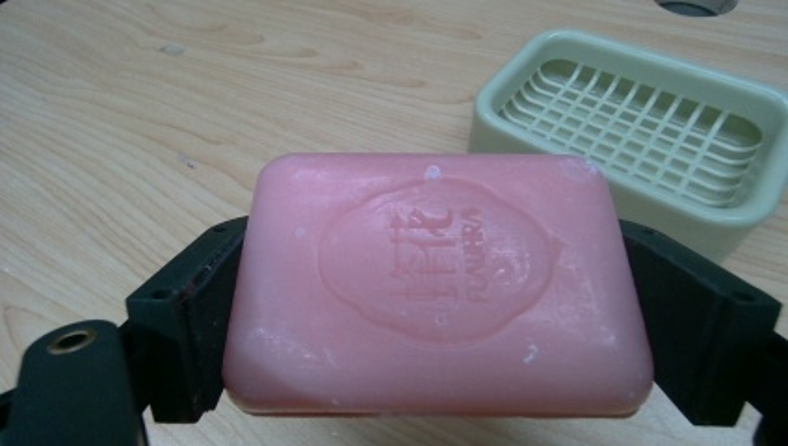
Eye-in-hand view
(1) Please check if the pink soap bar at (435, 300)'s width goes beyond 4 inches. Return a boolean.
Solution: false
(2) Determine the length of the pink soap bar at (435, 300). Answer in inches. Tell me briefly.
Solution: 2.9 inches end to end.
